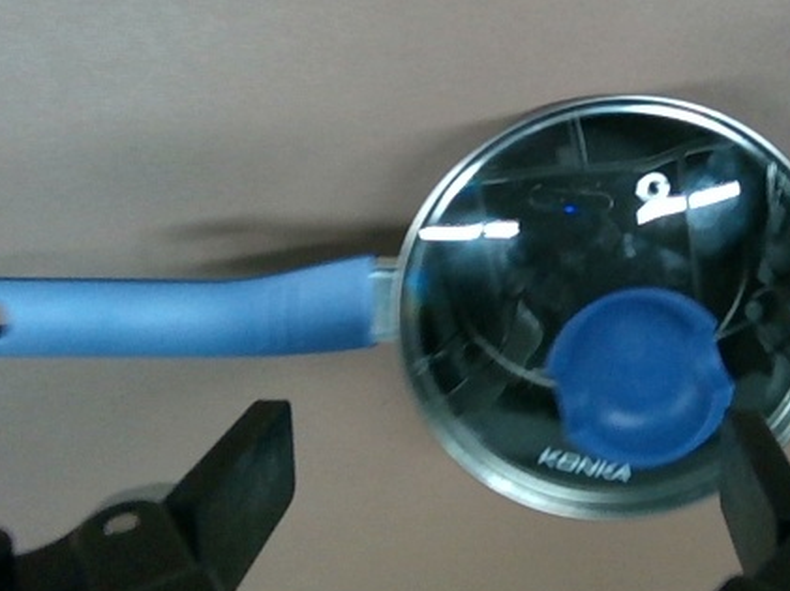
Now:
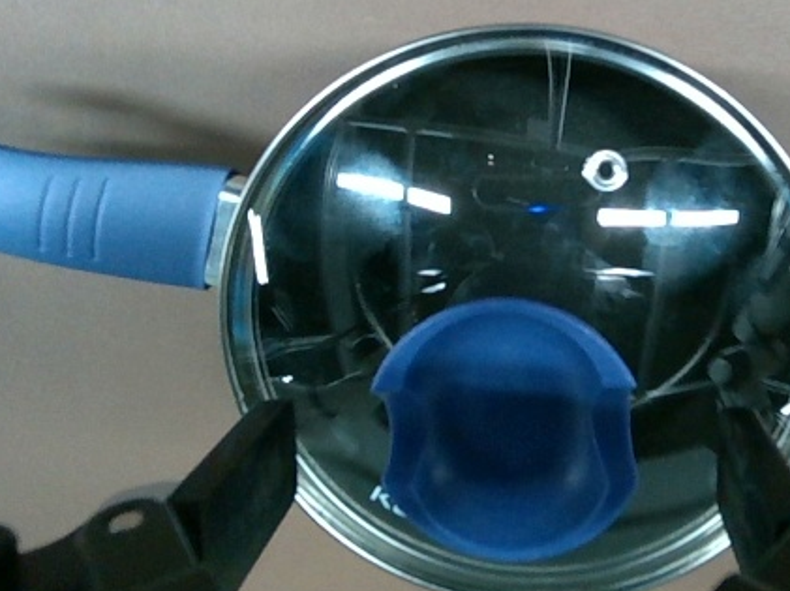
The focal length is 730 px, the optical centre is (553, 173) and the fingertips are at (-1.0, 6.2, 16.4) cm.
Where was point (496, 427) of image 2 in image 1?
[633, 379]
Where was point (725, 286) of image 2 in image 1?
[746, 246]
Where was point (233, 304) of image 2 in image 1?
[405, 350]
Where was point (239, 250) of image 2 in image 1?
[406, 309]
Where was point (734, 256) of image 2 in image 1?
[750, 222]
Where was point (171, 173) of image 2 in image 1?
[334, 269]
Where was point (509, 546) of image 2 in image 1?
[661, 452]
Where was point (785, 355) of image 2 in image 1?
out of view
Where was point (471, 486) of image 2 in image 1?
[625, 422]
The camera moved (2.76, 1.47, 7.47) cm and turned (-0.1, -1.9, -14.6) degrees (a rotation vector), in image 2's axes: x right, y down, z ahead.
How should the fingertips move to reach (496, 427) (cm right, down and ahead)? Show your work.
Same point in image 1: (633, 379)
Lens distortion: small
With the camera's turn undone = (633, 379) rotated by (0.1, 1.9, 14.6) degrees = (603, 395)
Disparity in x = 603 - 496 = 107 px
Pixels from centre = 603 - 553 = 50 px
Depth = (focal length × move right - pixels from centre × move ahead) / disparity = (730 × 2.76 - 50 × 7.47) / 107 = (2014.8 - 373.5) / 107 = 1641.3 / 107 = 15.3 cm
Right of the camera = (x - centre x) × depth / focal length = (496 - 553) × 15.3 / 730 = -1.2 cm
Down from the camera = (y - centre y) × depth / focal length = (427 - 173) × 15.3 / 730 = 5.3 cm
Offset = (right, down, depth) - fingertips = (-1.2, 5.3, 15.3) - (-1.0, 6.2, 16.4) = (-0.2, -0.9, -1.1) cm
Between the fingers? yes
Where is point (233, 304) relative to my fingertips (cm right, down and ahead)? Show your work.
Same point in image 1: (405, 350)
Lens distortion: small
With the camera's turn undone = (405, 350) rotated by (0.1, 1.9, 14.6) degrees = (391, 308)
Disparity in x = 391 - 233 = 158 px
Pixels from centre = 391 - 553 = -162 px
Depth = (focal length × move right - pixels from centre × move ahead) / disparity = (730 × 2.76 - (-162) × 7.47) / 158 = (2014.8 - (-1210.14)) / 158 = 3224.94 / 158 = 20.4 cm
Right of the camera = (x - centre x) × depth / focal length = (233 - 553) × 20.4 / 730 = -8.9 cm
Down from the camera = (y - centre y) × depth / focal length = (304 - 173) × 20.4 / 730 = 3.7 cm
Offset = (right, down, depth) - fingertips = (-8.9, 3.7, 20.4) - (-1.0, 6.2, 16.4) = (-7.9, -2.5, 4.0) cm
Between the fingers? no
